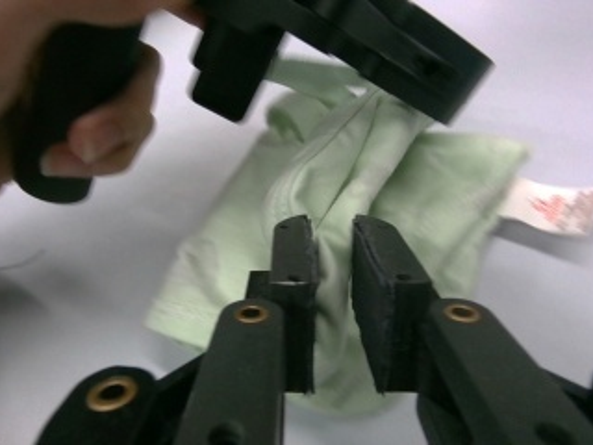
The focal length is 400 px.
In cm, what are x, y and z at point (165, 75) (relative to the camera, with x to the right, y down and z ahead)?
(-9.1, -10.2, 27.8)

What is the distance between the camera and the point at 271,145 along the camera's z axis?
14.7 cm

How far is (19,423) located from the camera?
14.0cm

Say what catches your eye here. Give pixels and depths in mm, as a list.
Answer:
- cloth (349, 186): 107 mm
- small white label (551, 204): 138 mm

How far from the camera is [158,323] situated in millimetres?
98

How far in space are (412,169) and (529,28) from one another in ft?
0.456

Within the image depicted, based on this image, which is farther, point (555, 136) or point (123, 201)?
point (123, 201)

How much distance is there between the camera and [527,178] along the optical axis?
15.6 centimetres

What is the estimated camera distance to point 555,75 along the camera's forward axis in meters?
0.189

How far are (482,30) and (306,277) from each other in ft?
0.719

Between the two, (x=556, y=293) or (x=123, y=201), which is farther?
(x=123, y=201)

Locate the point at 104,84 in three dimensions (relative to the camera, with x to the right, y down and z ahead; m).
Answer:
(-0.060, -0.043, 0.125)

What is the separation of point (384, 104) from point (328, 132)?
0.064 ft

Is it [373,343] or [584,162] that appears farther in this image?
[584,162]

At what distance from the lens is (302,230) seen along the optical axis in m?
0.092

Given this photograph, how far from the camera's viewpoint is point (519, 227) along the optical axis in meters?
0.144

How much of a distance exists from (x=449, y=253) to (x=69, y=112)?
12.5 cm

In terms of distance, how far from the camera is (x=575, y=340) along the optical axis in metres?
0.117
